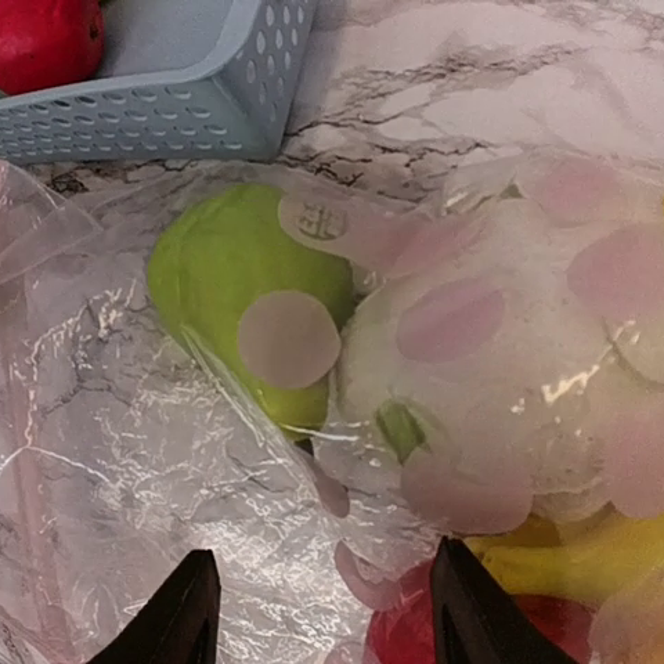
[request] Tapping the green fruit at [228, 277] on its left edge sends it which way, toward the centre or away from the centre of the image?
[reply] toward the centre
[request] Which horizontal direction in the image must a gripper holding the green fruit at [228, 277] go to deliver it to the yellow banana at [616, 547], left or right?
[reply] right
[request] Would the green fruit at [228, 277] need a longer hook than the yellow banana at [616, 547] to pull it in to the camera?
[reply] yes
